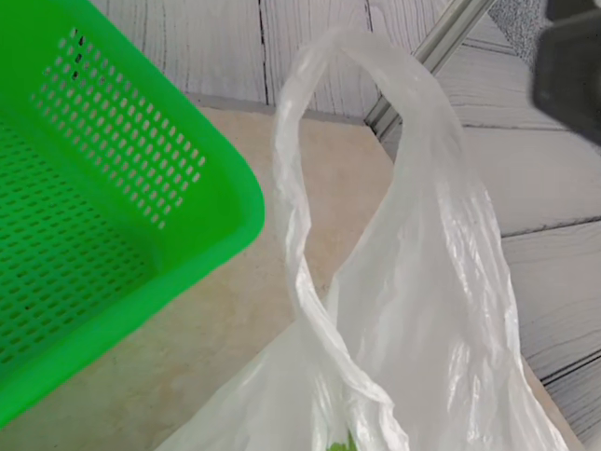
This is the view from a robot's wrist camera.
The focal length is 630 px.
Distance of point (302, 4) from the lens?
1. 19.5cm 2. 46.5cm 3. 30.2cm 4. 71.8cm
4
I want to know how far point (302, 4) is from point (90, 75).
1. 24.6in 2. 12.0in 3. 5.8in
2
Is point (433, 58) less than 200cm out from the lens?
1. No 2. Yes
2
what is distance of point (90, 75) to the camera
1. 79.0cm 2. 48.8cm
2
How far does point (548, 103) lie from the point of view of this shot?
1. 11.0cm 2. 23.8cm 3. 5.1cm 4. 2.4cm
1
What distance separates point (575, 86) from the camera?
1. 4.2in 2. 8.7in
1
